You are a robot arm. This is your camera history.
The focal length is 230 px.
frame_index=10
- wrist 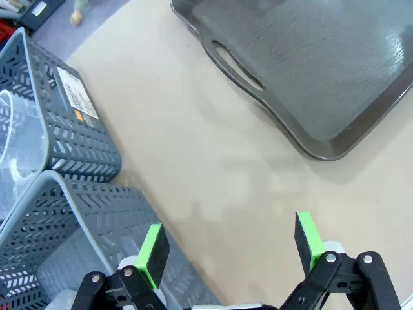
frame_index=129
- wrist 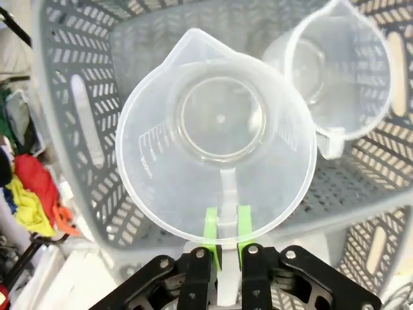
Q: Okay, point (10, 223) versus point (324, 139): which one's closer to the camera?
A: Point (324, 139).
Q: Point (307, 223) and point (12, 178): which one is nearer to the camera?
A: Point (307, 223).
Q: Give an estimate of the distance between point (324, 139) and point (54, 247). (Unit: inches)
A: 74.8 inches.
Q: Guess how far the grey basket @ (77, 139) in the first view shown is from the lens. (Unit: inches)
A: 8.1 inches.
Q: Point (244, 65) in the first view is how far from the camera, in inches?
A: 9.8 inches.
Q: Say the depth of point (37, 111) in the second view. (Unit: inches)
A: 41.6 inches.
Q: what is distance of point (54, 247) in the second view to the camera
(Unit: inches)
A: 56.0 inches.
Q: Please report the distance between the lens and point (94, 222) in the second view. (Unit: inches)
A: 6.7 inches.
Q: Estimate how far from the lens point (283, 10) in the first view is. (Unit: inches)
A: 9.7 inches.
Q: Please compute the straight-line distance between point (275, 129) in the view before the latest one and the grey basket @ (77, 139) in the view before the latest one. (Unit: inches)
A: 8.0 inches.
